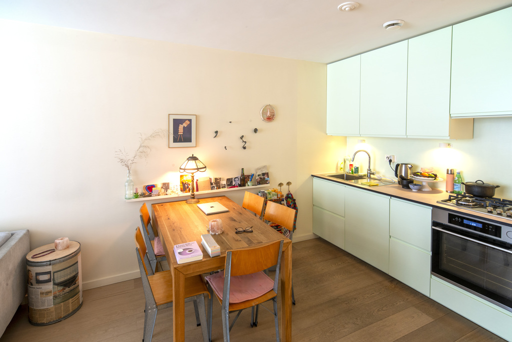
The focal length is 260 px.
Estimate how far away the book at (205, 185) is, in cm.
290.4
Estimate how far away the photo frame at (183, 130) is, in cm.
285.5
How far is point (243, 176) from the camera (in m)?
3.134
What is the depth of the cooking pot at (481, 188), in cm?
242.5
